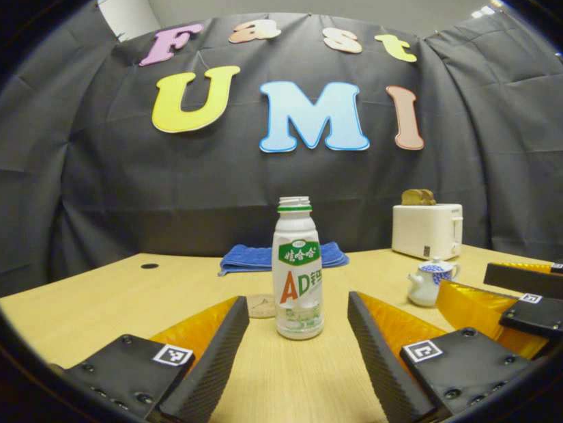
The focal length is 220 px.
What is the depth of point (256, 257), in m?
0.631
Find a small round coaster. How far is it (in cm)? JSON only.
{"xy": [262, 309], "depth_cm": 34.6}
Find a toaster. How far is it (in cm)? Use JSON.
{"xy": [426, 224], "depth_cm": 54.1}
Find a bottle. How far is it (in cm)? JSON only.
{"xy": [295, 262], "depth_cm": 24.3}
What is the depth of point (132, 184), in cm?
65.4
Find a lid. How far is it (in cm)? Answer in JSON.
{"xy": [293, 203], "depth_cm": 25.8}
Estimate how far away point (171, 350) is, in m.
0.061
